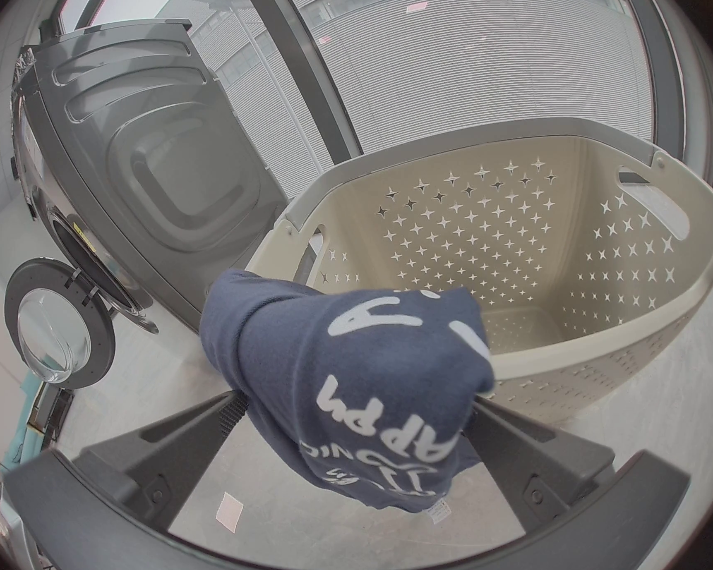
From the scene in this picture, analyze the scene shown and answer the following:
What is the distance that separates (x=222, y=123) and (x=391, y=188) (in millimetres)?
385

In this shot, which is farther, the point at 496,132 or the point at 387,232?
the point at 387,232

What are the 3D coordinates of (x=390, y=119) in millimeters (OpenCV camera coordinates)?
(131, -592, 649)

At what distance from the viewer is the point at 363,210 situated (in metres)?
0.281

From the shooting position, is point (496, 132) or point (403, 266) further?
point (403, 266)

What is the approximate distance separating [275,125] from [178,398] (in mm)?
1073

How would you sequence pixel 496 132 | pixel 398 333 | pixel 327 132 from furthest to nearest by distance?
pixel 327 132 > pixel 496 132 > pixel 398 333

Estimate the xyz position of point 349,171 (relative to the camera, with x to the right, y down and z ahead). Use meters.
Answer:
(-0.007, -0.141, 0.248)

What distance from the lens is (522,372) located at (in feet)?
0.229

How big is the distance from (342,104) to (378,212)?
643mm

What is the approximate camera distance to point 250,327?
73 millimetres

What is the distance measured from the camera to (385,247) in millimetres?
324

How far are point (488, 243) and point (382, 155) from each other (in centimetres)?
20.2

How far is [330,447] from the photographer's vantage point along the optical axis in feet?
0.205

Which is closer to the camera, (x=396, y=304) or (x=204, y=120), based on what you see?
(x=396, y=304)

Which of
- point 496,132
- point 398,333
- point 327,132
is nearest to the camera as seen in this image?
point 398,333

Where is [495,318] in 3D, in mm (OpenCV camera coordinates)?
(275, 67, 383)

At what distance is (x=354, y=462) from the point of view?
64 mm

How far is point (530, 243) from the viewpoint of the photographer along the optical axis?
27.6cm

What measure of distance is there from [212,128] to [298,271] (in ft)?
1.271

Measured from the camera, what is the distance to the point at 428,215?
0.926 ft

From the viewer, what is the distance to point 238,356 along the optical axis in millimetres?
71

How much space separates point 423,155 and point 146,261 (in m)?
0.386
